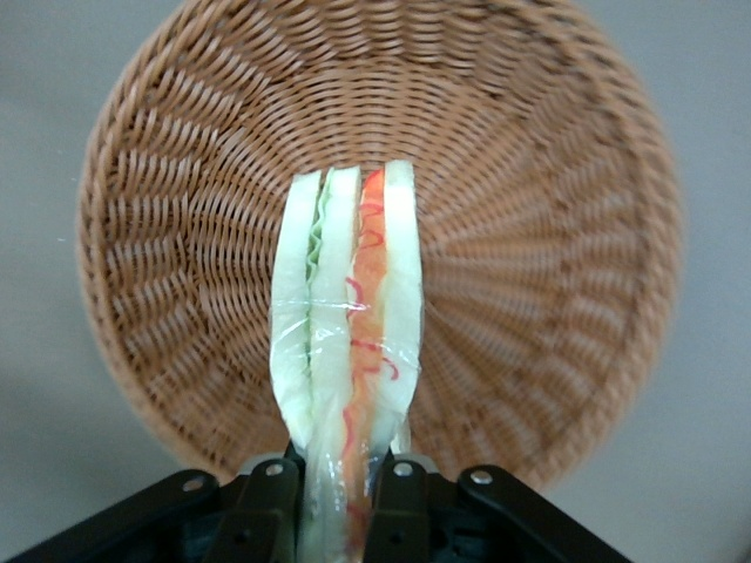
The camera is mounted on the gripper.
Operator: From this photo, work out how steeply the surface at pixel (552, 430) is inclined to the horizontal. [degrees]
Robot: Approximately 63 deg.
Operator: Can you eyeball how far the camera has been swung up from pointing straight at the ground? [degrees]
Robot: Approximately 11 deg.
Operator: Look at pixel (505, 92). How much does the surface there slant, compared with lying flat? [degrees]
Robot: Approximately 58 deg.
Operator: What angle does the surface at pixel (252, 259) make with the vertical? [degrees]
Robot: Approximately 89 deg.
